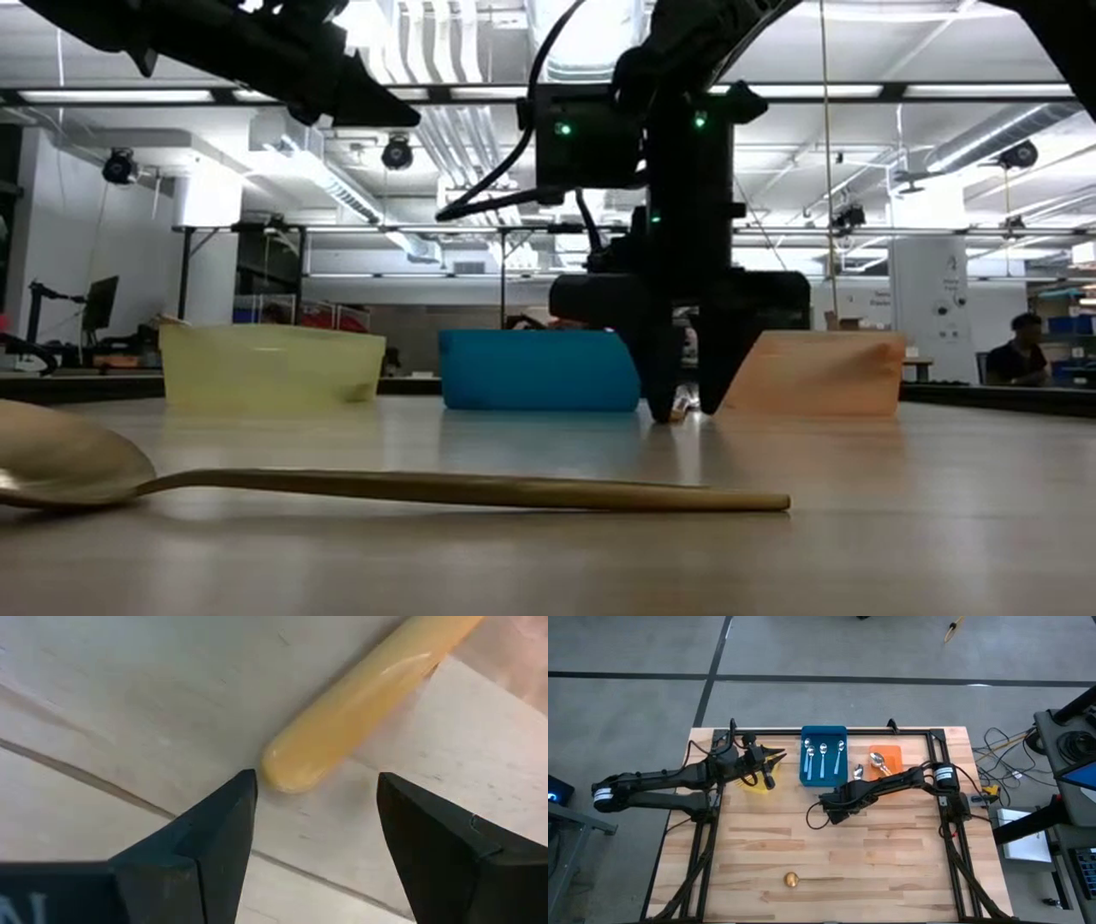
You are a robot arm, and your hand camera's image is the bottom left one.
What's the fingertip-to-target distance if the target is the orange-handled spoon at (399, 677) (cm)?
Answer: around 4.1 cm
